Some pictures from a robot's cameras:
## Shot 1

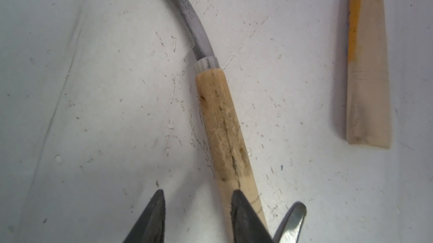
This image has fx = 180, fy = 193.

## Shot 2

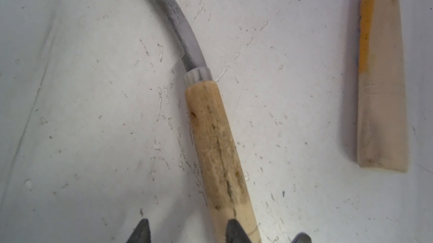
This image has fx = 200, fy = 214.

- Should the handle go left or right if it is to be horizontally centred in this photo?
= left
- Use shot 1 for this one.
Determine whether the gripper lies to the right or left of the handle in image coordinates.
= left
